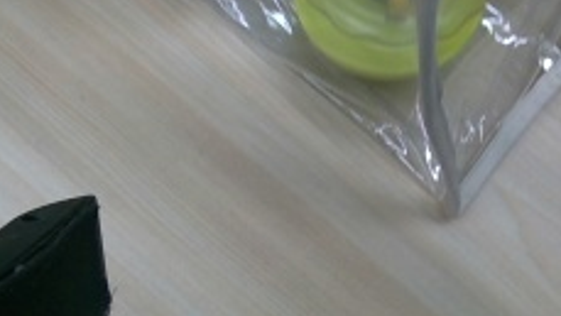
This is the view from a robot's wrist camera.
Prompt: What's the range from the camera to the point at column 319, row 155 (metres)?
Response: 0.269 metres.

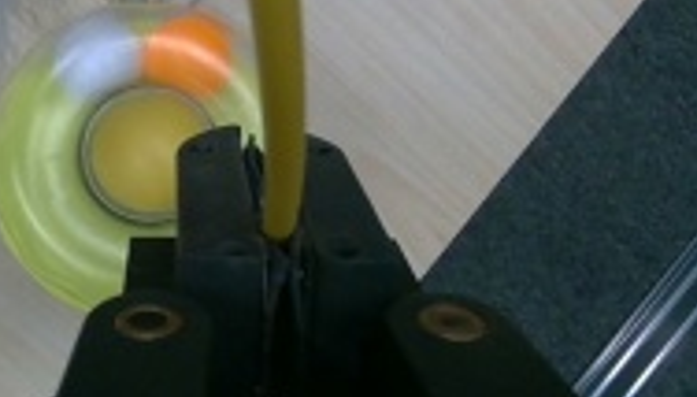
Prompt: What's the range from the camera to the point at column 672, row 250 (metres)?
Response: 1.210 metres.

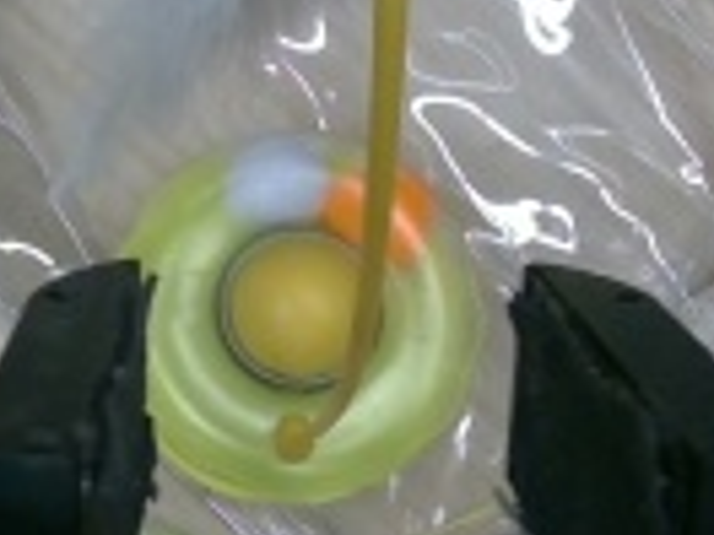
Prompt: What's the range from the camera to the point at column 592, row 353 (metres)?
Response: 0.095 metres.

